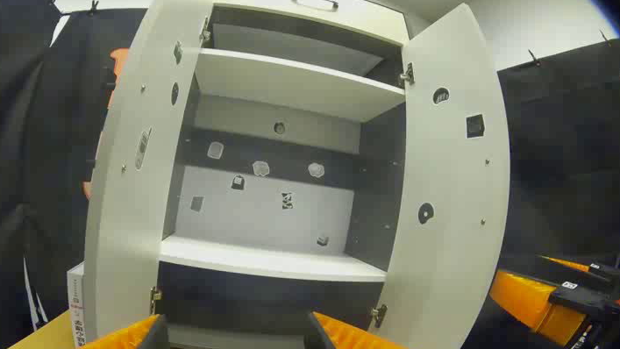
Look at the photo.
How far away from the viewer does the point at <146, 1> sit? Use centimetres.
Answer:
~88.2cm
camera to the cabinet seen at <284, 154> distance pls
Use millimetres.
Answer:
~781mm
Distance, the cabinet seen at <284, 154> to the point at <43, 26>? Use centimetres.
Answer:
~114.9cm
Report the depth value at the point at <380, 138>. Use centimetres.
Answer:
~72.4cm
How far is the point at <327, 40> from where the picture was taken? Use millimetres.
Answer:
~662mm
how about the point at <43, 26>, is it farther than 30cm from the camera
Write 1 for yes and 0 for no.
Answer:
1
